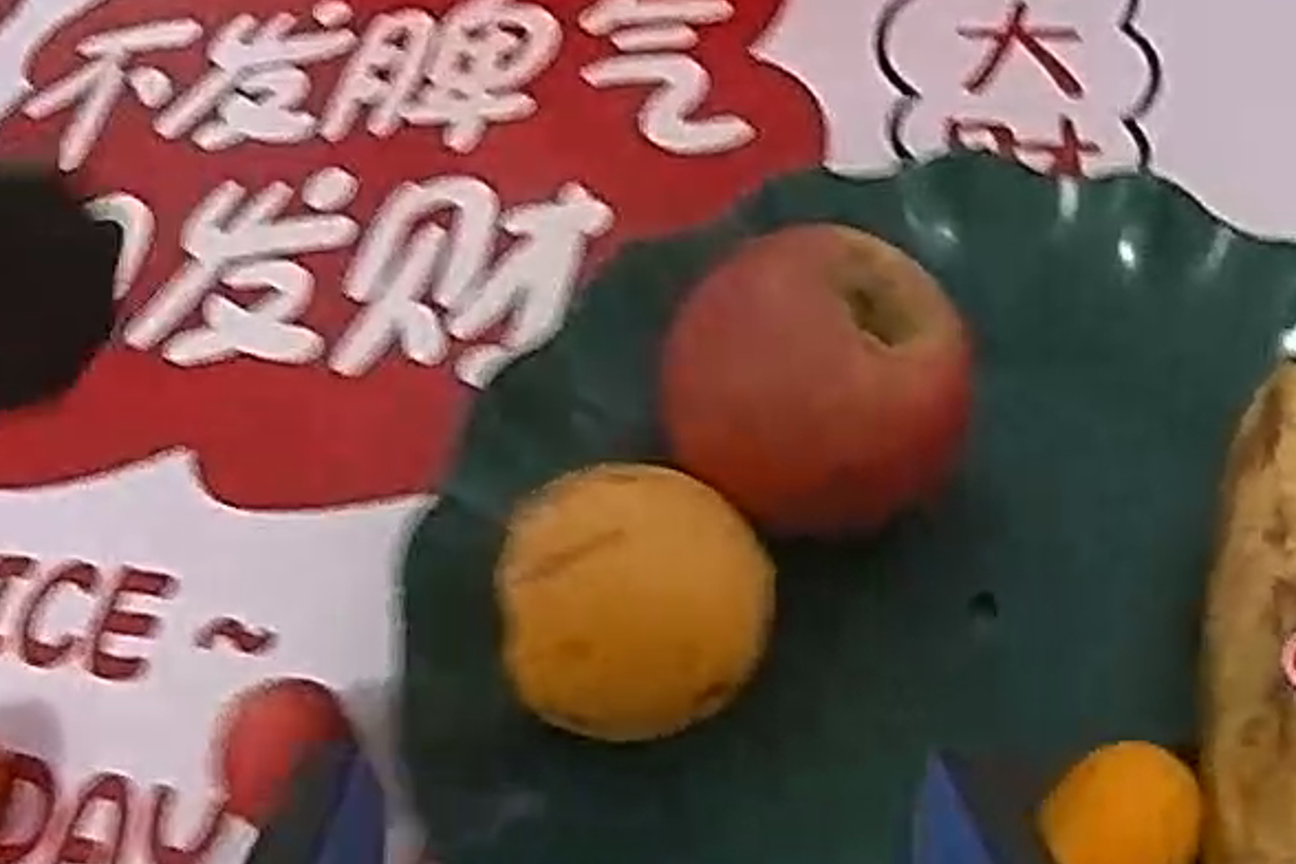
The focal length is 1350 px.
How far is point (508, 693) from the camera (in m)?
0.274
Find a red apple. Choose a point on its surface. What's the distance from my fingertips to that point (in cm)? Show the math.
Where the fingertips would meet: pixel (657, 794), depth ~ 12.9 cm
Red apple: pixel (814, 380), depth ~ 25.9 cm
Ahead = object depth - fingertip depth = 25.9 - 12.9 = 13.0 cm
Right of the fingertips ~ 3.1 cm
Down from the fingertips ~ -4.5 cm
Distance = sqrt(ahead**2 + right**2 + down**2) = sqrt(13.0**2 + 3.1**2 + (-4.5)**2) = 14.1 cm
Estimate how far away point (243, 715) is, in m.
0.267
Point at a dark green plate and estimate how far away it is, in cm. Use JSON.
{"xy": [997, 497], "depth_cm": 29.1}
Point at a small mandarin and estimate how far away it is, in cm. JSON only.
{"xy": [1122, 821], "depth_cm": 21.9}
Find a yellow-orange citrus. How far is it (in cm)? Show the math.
Location: (638, 600)
Edges: (634, 463), (634, 743)
Size in pixels = 743 - 463 = 280 px
Real size ~ 5.3 cm
Distance from the camera = focal length * real size / size in pixels = 1350 * 5.3 / 280 = 25.6 cm
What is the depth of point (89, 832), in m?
0.288
